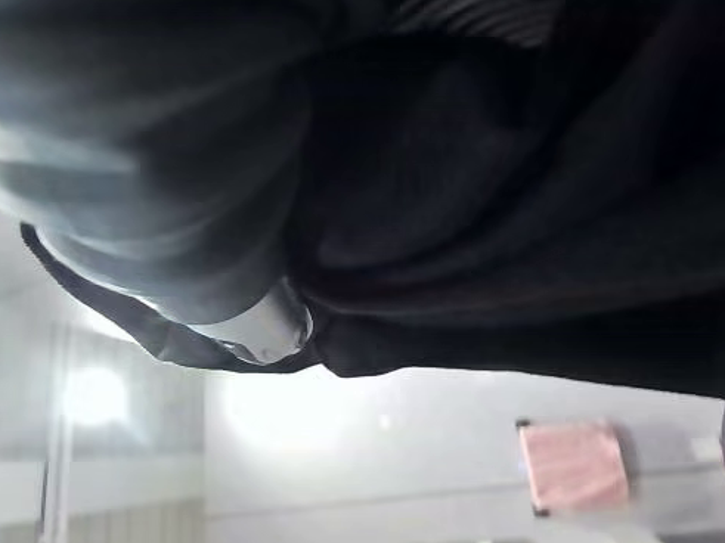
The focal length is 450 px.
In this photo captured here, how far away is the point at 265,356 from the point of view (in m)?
0.112

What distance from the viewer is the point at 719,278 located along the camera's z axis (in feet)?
0.290

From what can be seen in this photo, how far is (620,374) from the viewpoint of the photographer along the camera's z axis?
116 mm

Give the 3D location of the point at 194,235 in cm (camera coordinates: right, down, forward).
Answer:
(-2.3, -0.5, 6.1)

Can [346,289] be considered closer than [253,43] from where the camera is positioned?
No

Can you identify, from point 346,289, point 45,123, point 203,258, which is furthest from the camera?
point 346,289

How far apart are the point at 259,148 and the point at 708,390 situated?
5.26 inches

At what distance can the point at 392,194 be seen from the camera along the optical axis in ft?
0.259

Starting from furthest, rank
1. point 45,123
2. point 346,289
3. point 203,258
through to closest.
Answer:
point 346,289, point 203,258, point 45,123

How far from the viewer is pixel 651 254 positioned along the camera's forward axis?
83mm

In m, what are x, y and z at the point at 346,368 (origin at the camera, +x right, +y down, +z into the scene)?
(-0.005, 0.029, 0.130)

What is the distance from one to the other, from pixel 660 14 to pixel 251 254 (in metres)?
0.071

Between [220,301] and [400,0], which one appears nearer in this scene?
[400,0]

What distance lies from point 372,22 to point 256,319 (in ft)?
0.207

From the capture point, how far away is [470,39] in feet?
0.253

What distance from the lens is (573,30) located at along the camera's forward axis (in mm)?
73

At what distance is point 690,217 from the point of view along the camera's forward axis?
0.080m

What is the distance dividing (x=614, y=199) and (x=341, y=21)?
0.189ft

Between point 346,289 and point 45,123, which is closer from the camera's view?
point 45,123

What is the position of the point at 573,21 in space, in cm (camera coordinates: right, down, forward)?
(3.3, -3.8, 7.3)

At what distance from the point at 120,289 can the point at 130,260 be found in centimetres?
1.2

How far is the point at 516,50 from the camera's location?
0.077 m
